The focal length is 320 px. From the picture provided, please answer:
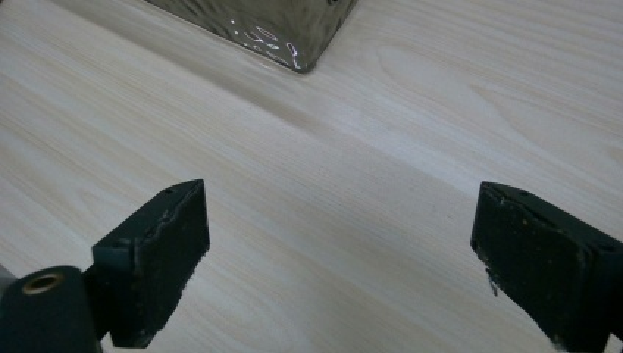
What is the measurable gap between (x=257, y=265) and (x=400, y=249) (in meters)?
0.086

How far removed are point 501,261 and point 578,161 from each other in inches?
6.20

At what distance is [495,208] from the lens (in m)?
0.083

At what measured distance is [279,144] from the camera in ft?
0.705

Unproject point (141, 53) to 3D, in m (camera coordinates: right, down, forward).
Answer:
(-0.133, -0.096, 0.250)

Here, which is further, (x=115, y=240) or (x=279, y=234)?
(x=279, y=234)

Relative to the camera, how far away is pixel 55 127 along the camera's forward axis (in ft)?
0.785

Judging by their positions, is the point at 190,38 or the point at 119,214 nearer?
the point at 119,214

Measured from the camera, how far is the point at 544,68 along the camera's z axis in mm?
210

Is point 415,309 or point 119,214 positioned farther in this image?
point 119,214

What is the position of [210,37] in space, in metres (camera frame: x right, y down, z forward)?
(-0.078, -0.107, 0.247)

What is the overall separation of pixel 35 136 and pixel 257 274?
0.202 m

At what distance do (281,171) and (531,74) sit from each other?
17.7 cm

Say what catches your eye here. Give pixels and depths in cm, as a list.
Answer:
- basket (279, 28): 19.7 cm

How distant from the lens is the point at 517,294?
3.06 inches

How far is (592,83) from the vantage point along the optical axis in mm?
203

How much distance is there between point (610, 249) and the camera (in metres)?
0.060

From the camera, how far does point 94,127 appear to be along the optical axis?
235 millimetres
